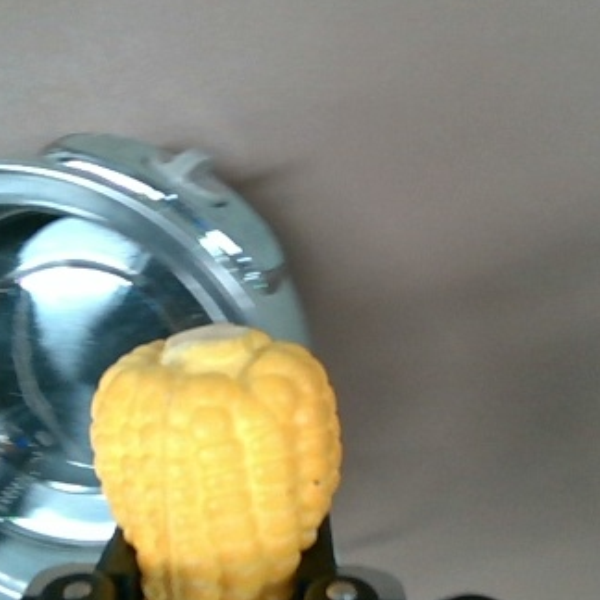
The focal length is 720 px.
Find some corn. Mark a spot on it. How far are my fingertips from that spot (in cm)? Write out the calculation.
Where the fingertips would meet: at (231, 537), depth ≈ 16.4 cm
Corn: at (213, 432), depth ≈ 12.5 cm
Ahead = object depth - fingertip depth = 12.5 - 16.4 = -3.9 cm
Right of the fingertips ≈ 0.0 cm
Down from the fingertips ≈ -3.3 cm
Total distance = √(ahead² + right² + down²) = √((-3.9)² + 0.0² + (-3.3)²) = 5.1 cm
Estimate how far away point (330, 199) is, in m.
0.409
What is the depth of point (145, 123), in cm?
40.7
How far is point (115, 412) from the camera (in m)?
0.132
